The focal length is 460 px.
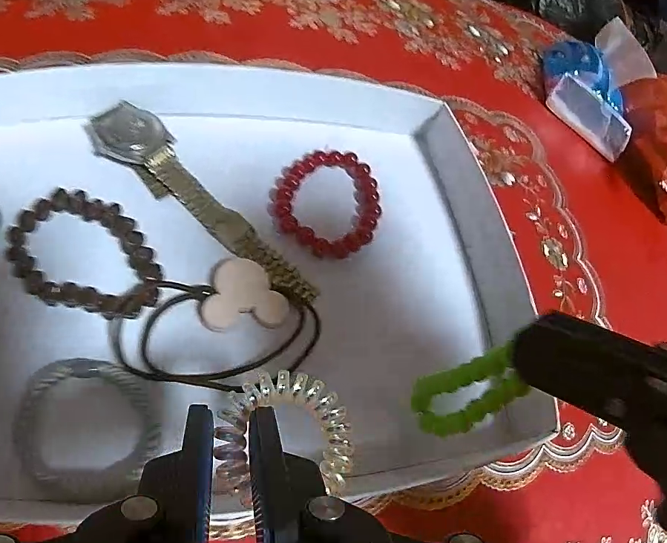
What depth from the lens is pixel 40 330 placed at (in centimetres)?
16.0

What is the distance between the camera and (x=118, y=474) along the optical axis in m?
0.15

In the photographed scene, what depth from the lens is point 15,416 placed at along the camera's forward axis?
14.1cm

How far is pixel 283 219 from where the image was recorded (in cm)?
22.3

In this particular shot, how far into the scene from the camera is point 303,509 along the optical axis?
76 millimetres

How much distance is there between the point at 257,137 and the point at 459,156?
12.3cm

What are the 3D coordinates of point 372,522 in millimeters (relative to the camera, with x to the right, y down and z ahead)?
(9, 44, 73)

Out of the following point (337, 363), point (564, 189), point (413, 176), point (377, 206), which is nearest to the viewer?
point (337, 363)

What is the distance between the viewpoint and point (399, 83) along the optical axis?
13.09 inches

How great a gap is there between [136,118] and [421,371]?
7.66 inches

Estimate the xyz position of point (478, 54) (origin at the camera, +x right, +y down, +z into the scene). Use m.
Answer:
(0.159, -0.221, 0.419)

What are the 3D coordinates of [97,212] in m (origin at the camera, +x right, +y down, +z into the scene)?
(-0.106, -0.029, 0.189)

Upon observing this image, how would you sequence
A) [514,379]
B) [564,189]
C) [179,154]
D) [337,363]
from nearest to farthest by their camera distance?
[514,379] → [337,363] → [179,154] → [564,189]

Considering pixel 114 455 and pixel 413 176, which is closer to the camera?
pixel 114 455

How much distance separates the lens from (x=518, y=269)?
0.23 meters

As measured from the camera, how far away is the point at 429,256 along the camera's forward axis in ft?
0.83

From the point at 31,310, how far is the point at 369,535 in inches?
6.52

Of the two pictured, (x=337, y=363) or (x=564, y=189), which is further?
(x=564, y=189)

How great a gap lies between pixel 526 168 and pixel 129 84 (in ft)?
0.96

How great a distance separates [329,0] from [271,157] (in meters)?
0.23

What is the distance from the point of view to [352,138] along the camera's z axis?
0.911 feet

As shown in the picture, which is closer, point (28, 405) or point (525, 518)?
point (28, 405)

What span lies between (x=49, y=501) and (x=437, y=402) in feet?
0.59
